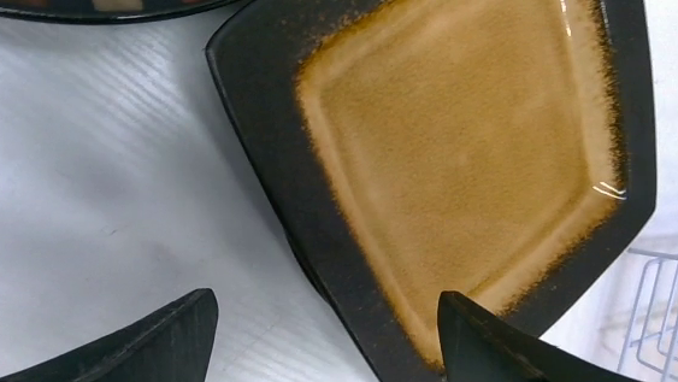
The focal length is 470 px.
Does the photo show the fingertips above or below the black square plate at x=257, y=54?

The fingertips appear below the black square plate at x=257, y=54 in the photo.

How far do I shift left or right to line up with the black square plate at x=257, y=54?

Something like 21 millimeters to the left.

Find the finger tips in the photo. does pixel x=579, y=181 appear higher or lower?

Pixel x=579, y=181 is higher in the photo.

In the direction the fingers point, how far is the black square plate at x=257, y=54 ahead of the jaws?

54 millimeters in the pointing direction.

